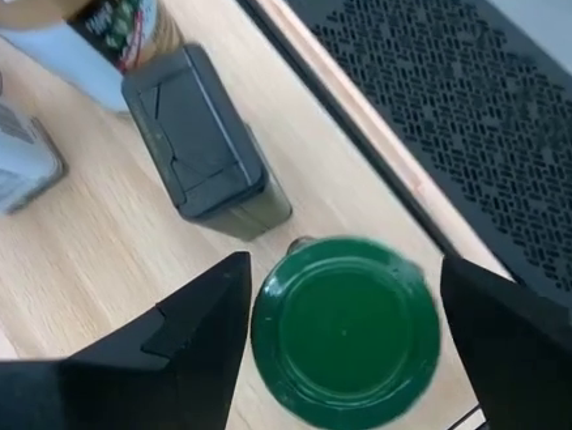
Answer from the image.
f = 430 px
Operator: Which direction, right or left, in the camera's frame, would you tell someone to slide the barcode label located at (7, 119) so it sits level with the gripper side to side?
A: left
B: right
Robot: B
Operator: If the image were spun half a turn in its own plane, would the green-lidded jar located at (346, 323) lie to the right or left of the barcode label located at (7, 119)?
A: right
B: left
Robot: B
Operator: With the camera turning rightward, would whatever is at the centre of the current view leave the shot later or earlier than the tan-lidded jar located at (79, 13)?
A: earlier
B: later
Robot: B
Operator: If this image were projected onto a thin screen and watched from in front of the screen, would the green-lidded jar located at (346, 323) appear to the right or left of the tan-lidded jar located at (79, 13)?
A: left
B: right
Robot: B
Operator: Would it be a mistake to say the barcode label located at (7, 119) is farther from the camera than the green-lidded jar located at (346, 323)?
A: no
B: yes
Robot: A
